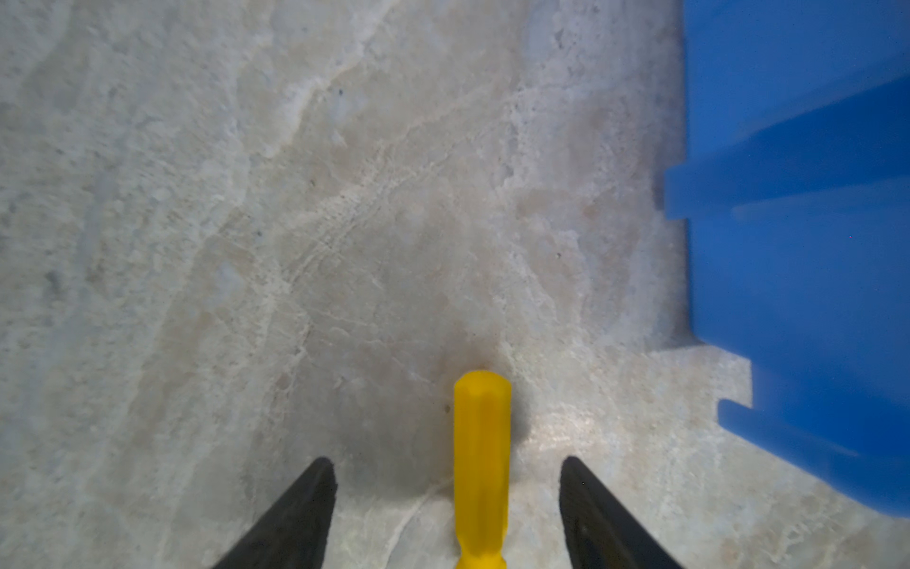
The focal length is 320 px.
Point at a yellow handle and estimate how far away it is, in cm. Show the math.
Position in the image: (481, 390)
Edges: (454, 469), (508, 470)
Size in the image = sqrt((508 - 454)^2 + (470 - 469)^2) = 54 px
True size: about 1.7 cm
Depth = focal length * true size / size in the image = 320 * 1.7 / 54 = 10.1 cm
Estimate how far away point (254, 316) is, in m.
0.100
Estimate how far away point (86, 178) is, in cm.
9.3
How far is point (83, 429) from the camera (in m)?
0.098
